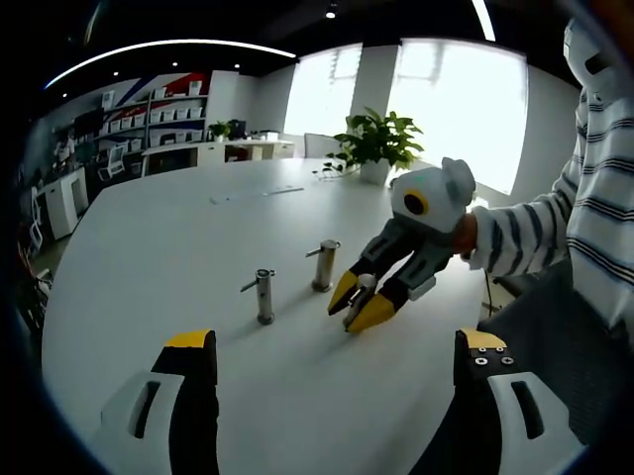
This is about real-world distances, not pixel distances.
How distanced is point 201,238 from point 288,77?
473.8 cm

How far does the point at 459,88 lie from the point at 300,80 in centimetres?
302.8

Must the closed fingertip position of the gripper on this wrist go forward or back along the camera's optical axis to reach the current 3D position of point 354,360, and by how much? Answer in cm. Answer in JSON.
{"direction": "forward", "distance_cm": 6.4}

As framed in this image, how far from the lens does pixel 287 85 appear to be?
3.488 metres

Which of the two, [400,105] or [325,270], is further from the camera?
[400,105]

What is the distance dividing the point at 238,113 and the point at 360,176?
5.004m

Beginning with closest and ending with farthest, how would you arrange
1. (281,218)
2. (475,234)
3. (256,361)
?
(256,361) < (475,234) < (281,218)

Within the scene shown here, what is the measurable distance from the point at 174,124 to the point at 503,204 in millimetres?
5965

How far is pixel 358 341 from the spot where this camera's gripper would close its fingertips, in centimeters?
9.9

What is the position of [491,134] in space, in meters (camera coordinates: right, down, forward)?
(1.777, -1.208, 1.597)

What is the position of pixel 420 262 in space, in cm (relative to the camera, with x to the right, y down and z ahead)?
(8.8, 2.0, 19.6)

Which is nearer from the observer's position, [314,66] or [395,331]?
[395,331]

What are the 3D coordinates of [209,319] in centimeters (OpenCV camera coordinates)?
(-13.1, 8.2, 18.7)

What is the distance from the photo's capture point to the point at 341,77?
2.685 m

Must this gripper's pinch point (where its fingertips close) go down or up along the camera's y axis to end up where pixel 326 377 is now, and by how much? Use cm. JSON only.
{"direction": "down", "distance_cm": 6.2}

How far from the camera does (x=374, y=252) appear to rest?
22.4 centimetres

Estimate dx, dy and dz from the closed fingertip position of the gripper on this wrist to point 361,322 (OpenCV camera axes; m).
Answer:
(0.023, 0.014, 0.066)

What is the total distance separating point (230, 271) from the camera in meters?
0.262

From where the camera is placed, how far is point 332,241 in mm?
245

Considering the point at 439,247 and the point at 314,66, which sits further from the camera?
the point at 314,66

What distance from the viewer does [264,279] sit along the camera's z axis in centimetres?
17.4

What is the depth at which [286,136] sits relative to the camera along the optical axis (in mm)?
3888

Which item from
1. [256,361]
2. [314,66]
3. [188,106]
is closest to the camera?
[256,361]

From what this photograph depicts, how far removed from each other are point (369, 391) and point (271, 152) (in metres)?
3.379

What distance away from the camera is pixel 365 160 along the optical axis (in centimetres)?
82.1

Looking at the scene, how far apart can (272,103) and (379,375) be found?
519.1 centimetres

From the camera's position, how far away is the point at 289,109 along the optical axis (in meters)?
3.652
